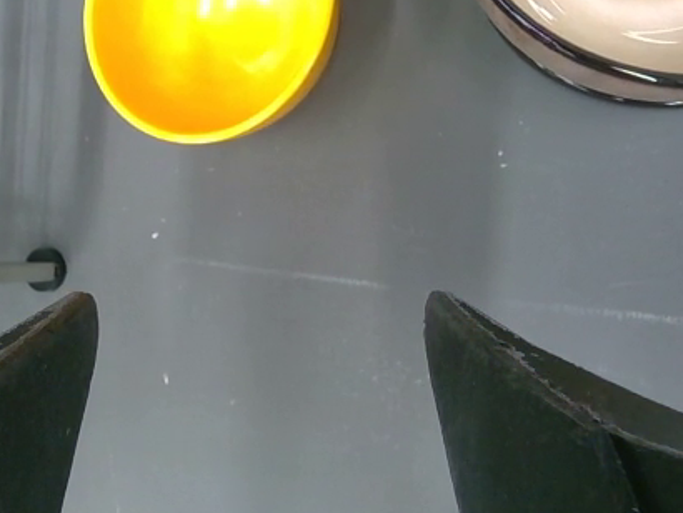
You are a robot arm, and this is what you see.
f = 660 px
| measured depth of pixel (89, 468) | 338 mm |
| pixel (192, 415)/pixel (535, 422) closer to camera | Pixel (535, 422) |
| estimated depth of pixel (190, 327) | 319 mm |
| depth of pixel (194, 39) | 284 mm |
